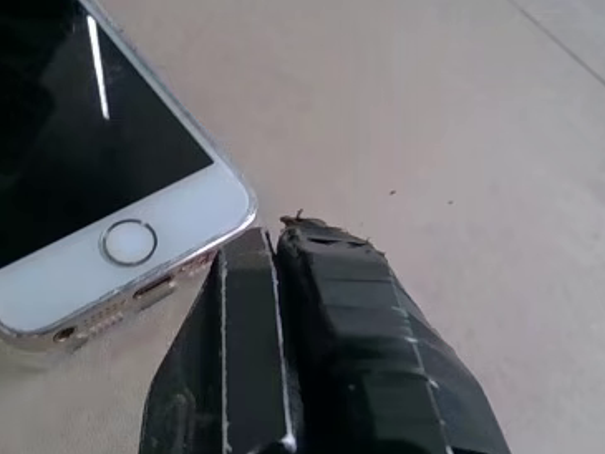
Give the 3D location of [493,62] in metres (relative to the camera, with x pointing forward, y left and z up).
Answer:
(0.194, -0.054, 0.047)

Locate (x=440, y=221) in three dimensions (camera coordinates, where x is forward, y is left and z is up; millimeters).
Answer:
(162, -32, 2)

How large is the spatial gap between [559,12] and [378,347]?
7.09 inches

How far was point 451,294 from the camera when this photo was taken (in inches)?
6.02

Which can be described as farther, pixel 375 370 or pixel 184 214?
pixel 184 214

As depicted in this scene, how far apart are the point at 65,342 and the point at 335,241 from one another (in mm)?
65

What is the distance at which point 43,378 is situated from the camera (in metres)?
0.123

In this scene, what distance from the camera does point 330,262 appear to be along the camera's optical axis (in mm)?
80

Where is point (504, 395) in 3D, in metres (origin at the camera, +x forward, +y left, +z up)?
(0.144, -0.041, -0.035)

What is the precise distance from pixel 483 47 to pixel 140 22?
0.099 meters

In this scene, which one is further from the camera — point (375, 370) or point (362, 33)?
point (362, 33)

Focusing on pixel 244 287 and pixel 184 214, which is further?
pixel 184 214

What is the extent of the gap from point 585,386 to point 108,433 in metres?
0.100

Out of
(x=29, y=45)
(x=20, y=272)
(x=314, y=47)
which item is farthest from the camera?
(x=314, y=47)

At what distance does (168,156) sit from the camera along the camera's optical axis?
0.464ft

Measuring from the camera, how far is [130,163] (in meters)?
0.139

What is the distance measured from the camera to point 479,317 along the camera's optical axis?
152 mm

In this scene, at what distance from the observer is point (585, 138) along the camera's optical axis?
187mm

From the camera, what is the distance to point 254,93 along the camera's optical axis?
0.169 meters

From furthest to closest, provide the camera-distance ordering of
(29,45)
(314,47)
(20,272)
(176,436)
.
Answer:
1. (314,47)
2. (29,45)
3. (20,272)
4. (176,436)

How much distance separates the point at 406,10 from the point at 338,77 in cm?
3.7

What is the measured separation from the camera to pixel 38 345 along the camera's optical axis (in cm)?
12.1
